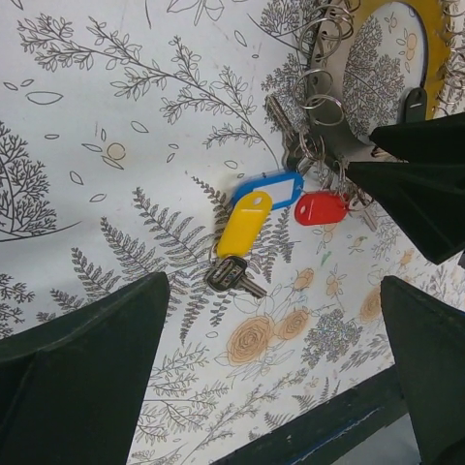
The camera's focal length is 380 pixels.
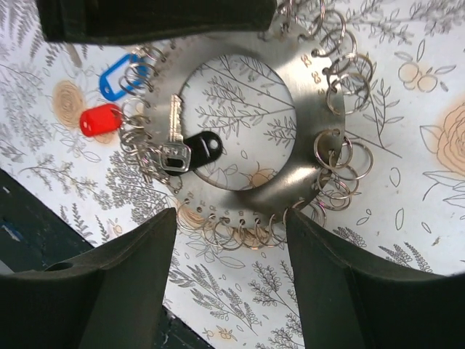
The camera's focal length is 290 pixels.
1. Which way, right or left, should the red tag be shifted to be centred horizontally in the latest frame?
right
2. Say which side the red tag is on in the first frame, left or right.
right
